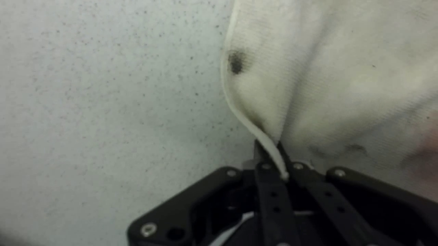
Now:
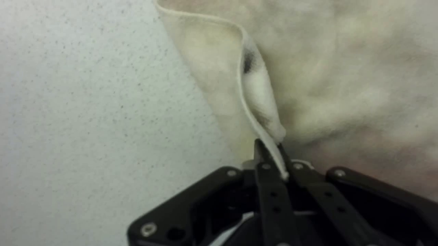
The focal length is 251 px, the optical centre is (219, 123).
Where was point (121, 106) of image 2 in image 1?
[192, 59]
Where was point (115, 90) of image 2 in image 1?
[182, 38]
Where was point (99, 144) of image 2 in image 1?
[158, 110]
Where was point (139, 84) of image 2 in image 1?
[218, 27]
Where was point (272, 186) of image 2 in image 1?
on the gripper
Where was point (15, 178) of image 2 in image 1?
[45, 159]
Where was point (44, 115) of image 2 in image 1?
[81, 79]
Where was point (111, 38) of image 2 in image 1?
out of view
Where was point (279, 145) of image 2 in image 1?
on the gripper
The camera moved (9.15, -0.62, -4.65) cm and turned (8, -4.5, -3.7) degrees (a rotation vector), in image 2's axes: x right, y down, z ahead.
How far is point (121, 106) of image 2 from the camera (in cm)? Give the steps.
In image 1: (192, 59)
Lens distortion: small
With the camera's turn undone = (192, 59) rotated by (-8, 4.5, 3.7) degrees = (215, 95)
Shift in x = 215 − 121 = 94 px
Pixels from centre = 215 − 219 = -4 px
Depth = (focal length × move right − pixels from centre × move ahead) / shift = (251 × 9.15 − (-4) × (-4.65)) / 94 = (2296.65 − 18.6) / 94 = 2278.05 / 94 = 24.2 cm
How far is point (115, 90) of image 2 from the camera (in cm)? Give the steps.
In image 1: (182, 38)
Lens distortion: small
With the camera's turn undone = (182, 38) rotated by (-8, 4.5, 3.7) degrees = (207, 75)
Shift in x = 207 − 115 = 92 px
Pixels from centre = 207 − 219 = -12 px
Depth = (focal length × move right − pixels from centre × move ahead) / shift = (251 × 9.15 − (-12) × (-4.65)) / 92 = (2296.65 − 55.8) / 92 = 2240.85 / 92 = 24.4 cm
